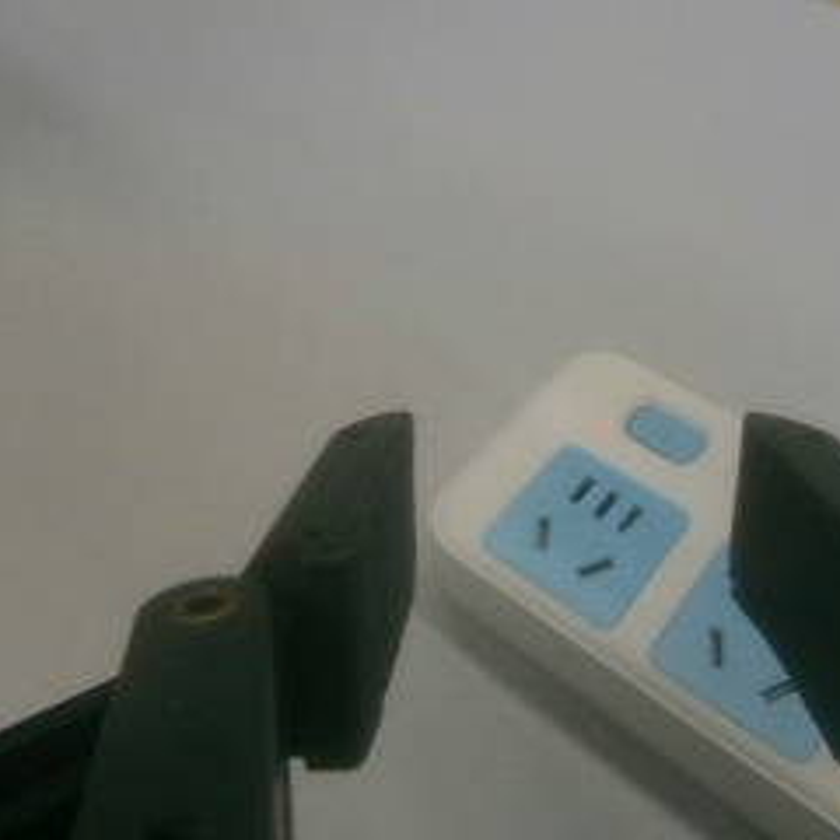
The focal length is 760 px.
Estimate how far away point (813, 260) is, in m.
0.256
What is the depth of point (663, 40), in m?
0.348
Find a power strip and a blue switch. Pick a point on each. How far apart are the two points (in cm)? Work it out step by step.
Power strip: pixel (645, 526), depth ≈ 16.4 cm
Blue switch: pixel (663, 428), depth ≈ 18.1 cm
Difference in the image plane ≈ 2.2 cm
Depth difference = 18.1 − 16.4 = 1.7 cm
Total distance = √(difference in the image plane² + depth difference²) = √(2.2² + 1.7²) = 2.8 cm
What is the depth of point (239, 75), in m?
0.336
